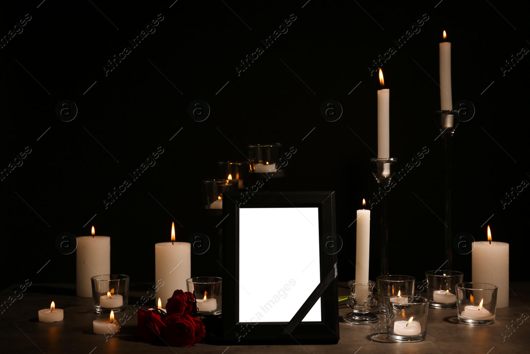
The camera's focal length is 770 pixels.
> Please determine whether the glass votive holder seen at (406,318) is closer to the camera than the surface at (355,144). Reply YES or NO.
YES
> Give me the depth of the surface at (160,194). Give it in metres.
Close to 1.534 metres.
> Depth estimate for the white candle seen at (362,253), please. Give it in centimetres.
I'd say 122.0 centimetres.
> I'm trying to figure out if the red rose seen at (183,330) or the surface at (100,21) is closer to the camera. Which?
The red rose seen at (183,330), I think.
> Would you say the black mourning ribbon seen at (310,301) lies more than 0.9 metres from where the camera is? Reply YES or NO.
YES
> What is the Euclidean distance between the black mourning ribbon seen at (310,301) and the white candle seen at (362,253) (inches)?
Estimated: 5.2 inches.
